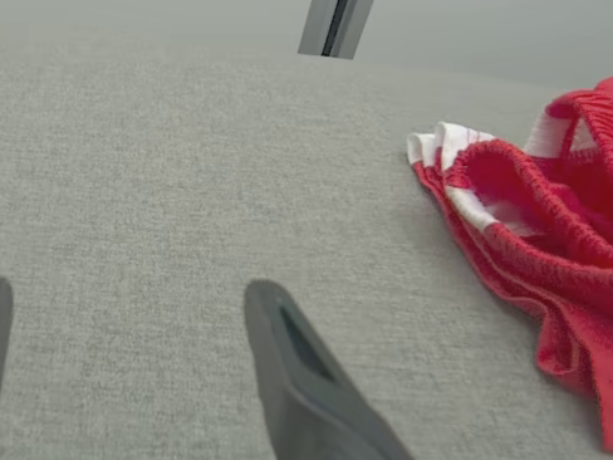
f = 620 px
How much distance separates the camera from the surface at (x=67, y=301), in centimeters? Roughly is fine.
19 cm

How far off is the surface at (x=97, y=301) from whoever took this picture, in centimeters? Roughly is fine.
19 cm

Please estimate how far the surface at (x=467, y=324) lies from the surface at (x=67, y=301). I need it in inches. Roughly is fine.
5 in

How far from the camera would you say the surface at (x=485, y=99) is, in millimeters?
410 mm

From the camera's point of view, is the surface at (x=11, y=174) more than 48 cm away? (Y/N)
N

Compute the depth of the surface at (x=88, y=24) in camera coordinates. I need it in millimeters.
675 mm

